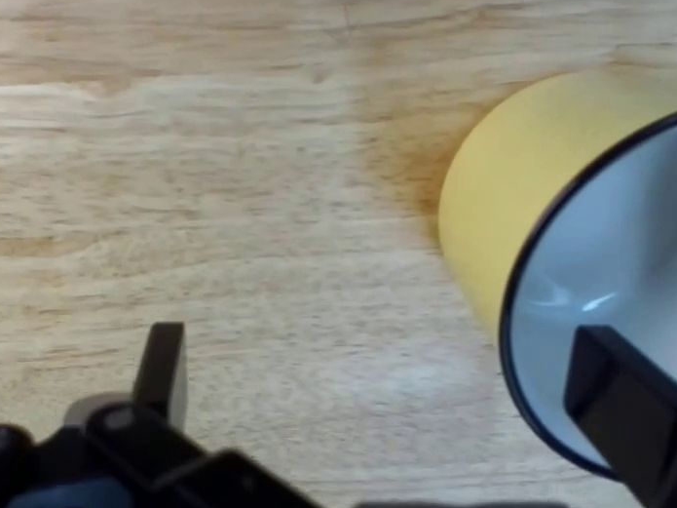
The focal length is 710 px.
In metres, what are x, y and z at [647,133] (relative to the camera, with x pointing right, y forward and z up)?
(0.061, 0.153, 0.024)

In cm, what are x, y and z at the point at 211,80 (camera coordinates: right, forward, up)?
(-4.0, 22.1, 5.4)

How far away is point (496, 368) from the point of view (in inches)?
10.69

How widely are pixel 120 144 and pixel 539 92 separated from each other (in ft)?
0.423

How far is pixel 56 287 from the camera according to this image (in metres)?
0.239

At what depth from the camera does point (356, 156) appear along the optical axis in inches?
9.28

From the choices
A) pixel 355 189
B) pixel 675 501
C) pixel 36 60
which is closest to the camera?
pixel 675 501

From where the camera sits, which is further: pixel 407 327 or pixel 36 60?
pixel 407 327

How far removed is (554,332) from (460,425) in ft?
0.187

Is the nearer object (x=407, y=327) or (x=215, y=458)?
(x=215, y=458)

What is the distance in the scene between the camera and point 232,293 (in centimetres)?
24.8

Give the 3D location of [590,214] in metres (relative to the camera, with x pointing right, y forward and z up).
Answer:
(0.081, 0.246, 0.013)

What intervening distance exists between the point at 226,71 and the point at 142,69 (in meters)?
0.026

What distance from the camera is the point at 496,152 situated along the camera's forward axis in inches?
7.92

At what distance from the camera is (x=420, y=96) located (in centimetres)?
23.1

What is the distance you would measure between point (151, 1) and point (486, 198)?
0.114 m

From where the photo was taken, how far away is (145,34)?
214 mm

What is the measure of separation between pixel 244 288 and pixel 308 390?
48mm

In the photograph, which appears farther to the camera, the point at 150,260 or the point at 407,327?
the point at 407,327

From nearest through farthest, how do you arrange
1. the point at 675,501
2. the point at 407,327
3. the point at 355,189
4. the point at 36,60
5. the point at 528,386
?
the point at 675,501
the point at 528,386
the point at 36,60
the point at 355,189
the point at 407,327

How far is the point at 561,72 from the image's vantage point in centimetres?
23.5

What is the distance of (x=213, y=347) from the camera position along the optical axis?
25.5 cm

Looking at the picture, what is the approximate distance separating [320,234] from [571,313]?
0.089 metres
